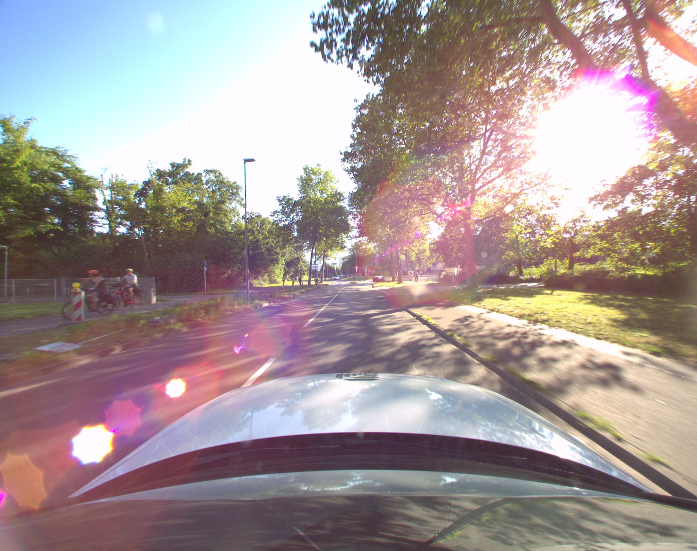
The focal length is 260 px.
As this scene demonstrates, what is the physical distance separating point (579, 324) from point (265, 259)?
4501 centimetres

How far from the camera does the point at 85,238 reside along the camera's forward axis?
91.8 feet

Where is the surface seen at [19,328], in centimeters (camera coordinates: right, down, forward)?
(-1009, 162, 787)

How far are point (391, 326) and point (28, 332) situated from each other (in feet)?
32.1

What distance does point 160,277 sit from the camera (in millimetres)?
26176

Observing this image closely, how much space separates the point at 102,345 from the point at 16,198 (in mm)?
32466

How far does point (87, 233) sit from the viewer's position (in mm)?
26109

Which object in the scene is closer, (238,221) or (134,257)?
(134,257)

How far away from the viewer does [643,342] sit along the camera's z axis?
16.2ft

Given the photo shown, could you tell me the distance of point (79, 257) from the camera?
83.0ft

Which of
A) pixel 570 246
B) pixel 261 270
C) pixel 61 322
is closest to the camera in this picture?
pixel 61 322

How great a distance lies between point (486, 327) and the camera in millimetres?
6991

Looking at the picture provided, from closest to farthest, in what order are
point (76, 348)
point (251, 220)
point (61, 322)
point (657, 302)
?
point (76, 348) → point (61, 322) → point (657, 302) → point (251, 220)

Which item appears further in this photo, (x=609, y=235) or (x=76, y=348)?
(x=609, y=235)

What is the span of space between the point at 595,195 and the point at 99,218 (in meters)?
48.3

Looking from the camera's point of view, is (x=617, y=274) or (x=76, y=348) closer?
(x=76, y=348)

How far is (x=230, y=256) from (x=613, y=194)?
1470 inches

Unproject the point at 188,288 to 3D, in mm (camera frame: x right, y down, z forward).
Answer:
(-16005, 1390, 25346)

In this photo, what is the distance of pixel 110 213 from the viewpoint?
1110 inches

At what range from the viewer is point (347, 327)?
7537 millimetres

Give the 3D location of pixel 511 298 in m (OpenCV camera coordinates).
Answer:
(8.26, 1.26, 13.65)

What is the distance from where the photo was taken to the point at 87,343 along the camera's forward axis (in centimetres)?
541

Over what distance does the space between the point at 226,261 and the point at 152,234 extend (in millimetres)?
7929
